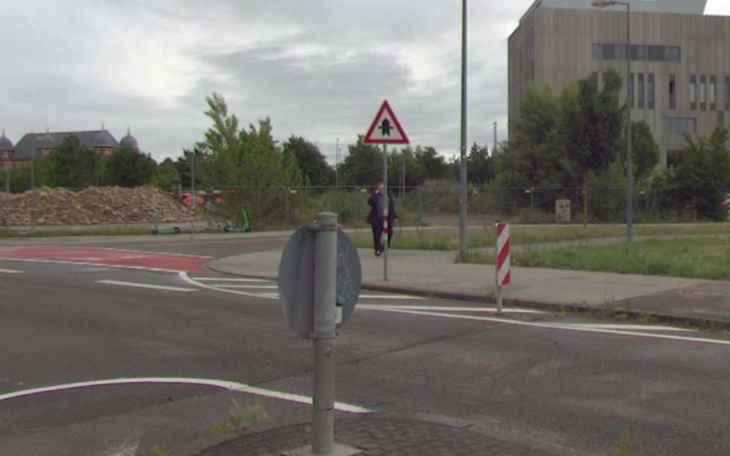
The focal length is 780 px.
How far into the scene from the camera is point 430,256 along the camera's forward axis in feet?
74.9

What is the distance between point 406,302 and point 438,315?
1.22 metres

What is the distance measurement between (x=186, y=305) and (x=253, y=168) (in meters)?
26.2

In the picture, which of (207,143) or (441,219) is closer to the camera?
(207,143)

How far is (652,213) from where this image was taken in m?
45.8

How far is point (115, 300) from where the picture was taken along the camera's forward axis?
578 inches

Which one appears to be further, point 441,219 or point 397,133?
point 441,219

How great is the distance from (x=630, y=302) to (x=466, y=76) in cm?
700

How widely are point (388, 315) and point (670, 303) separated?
160 inches

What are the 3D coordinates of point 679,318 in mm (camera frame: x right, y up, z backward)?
(4009, -1148, -9526)

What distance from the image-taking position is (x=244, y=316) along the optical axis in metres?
12.1

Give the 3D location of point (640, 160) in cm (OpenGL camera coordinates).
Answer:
(1888, 439, -5108)

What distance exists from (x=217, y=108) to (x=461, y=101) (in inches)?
949

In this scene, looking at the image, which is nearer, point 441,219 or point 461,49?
point 461,49

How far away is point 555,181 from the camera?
4488cm

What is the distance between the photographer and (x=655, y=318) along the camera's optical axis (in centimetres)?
904

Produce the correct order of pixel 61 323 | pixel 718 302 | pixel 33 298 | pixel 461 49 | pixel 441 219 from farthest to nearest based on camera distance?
pixel 441 219 > pixel 461 49 > pixel 33 298 > pixel 61 323 > pixel 718 302

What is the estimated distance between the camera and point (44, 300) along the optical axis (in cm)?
1502

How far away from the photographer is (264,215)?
39.0 meters

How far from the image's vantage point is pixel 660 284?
42.2 feet

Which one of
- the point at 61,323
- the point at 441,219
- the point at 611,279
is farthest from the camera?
the point at 441,219

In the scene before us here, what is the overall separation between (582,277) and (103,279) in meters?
11.1

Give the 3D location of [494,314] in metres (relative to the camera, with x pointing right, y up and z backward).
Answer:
(1.78, -1.16, -10.63)
